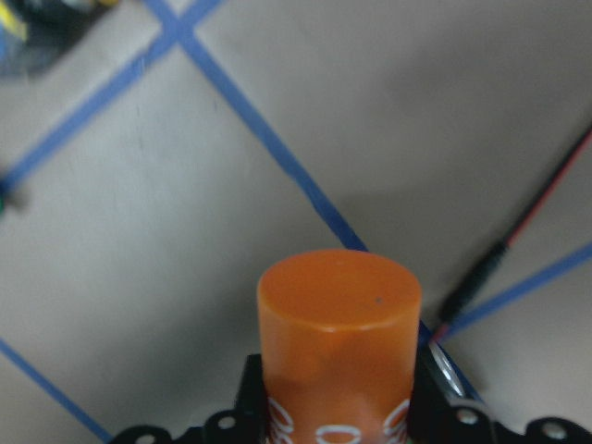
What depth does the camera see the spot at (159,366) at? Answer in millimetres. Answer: about 295 mm
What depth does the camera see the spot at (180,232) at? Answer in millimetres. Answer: about 259 mm
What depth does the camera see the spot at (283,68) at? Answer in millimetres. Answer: about 223 mm
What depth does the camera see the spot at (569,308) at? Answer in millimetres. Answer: about 263 mm
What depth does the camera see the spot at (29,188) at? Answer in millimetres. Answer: about 254 mm
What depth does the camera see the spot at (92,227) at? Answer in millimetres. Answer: about 261 mm
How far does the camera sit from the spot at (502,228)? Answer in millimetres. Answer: about 247 mm
